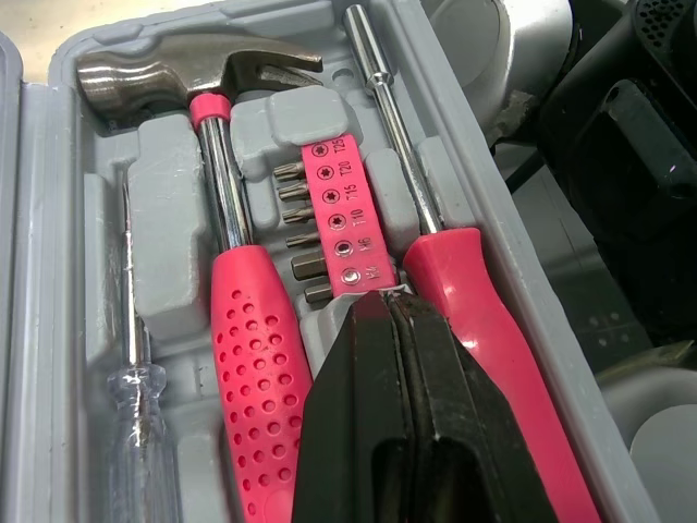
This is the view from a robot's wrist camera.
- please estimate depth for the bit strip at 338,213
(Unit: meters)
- 0.113 meters
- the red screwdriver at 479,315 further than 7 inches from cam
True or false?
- False
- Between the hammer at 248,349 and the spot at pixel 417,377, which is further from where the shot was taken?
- The hammer at 248,349
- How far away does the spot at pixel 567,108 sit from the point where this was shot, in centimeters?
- 21.3 centimeters
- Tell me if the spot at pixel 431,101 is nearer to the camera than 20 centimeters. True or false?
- True
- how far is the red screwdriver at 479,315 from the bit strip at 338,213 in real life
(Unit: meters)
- 0.044 meters
